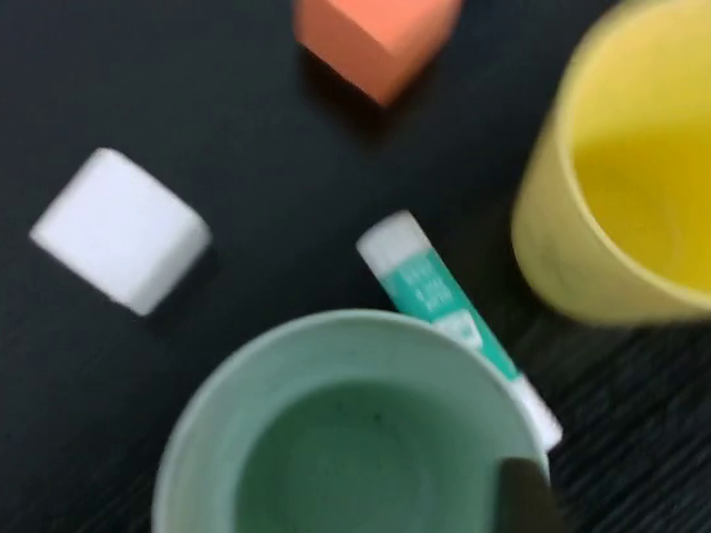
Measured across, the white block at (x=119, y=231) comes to 4.5 centimetres.
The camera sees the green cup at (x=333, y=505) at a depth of 22.2 centimetres.
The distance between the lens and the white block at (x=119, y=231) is 23.6 centimetres.
